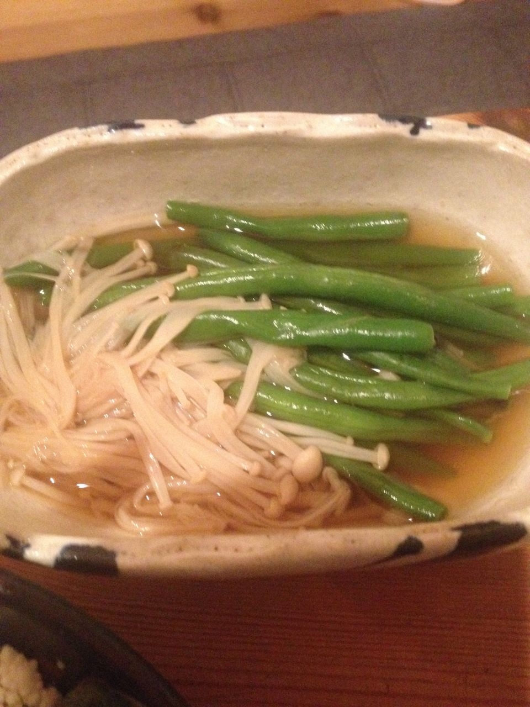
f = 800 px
Prompt: I'd like to know the width of the green bean at <309, 328>. Tell me briefly.
Response: 0.007 meters

Prompt: How long is the green bean at <309, 328> physically? Tell me briefly.
Response: It's about 0.060 meters long.

